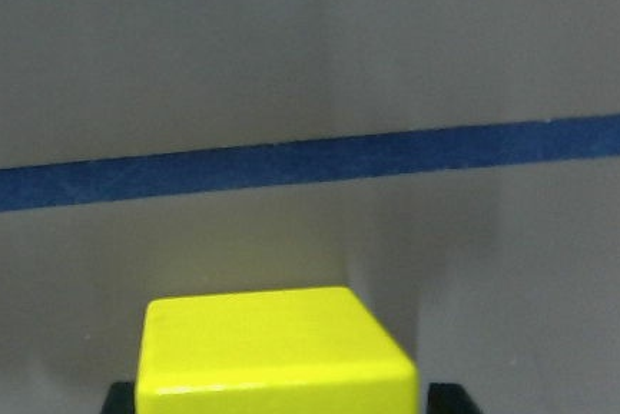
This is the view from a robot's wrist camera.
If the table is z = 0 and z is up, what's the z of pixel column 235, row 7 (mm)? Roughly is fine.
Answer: 0 mm.
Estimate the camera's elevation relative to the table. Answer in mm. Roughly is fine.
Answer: 154 mm.
